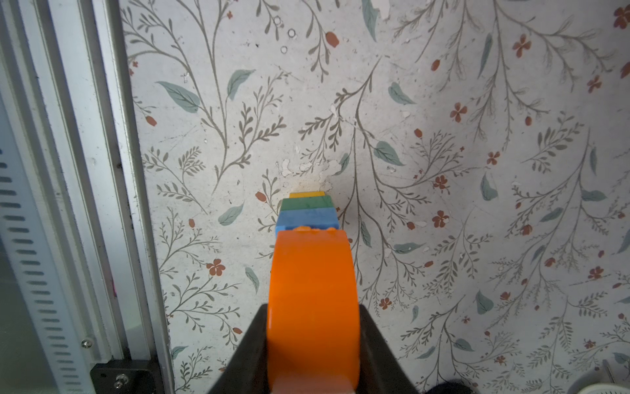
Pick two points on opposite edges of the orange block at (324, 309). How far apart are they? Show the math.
Real size ≈ 3.2 cm
Edge pixels: (268, 310), (358, 309)
Size in the image = √((358 - 268)² + (310 - 309)²) = 90 px
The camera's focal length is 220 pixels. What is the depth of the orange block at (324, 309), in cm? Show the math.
Distance = focal length · real size / size in the image = 220 · 3.2 / 90 = 7.8 cm
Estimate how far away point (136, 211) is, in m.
0.202
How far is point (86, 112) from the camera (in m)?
0.176
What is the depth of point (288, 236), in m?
0.097
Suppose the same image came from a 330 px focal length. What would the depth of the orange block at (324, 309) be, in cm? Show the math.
Distance = focal length · real size / size in the image = 330 · 3.2 / 90 = 11.7 cm
